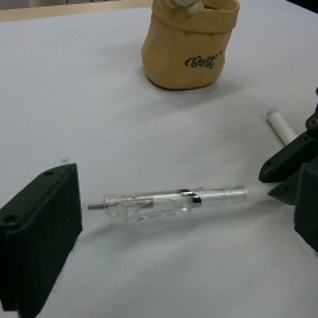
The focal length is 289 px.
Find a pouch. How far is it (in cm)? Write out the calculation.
Location: (190, 41)
Opposite edges: (143, 45), (227, 45)
Size in pixels = 227 - 143 = 84 px
Real size ≈ 7.9 cm
Depth = focal length * real size / size in pixels = 289 * 7.9 / 84 = 27.2 cm
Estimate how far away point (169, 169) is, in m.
0.210
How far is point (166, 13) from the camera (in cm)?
24.3
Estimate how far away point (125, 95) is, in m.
0.268
